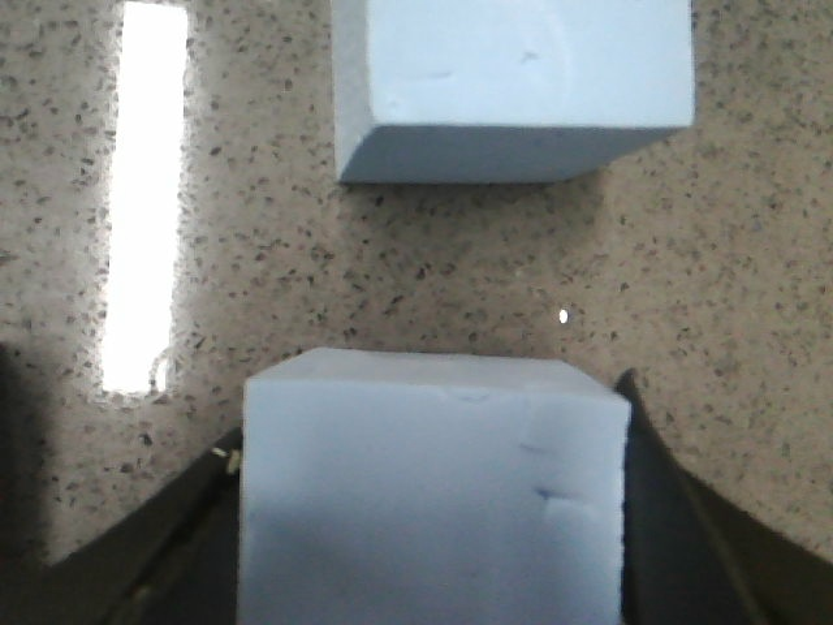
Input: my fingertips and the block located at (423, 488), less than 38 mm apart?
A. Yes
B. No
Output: A
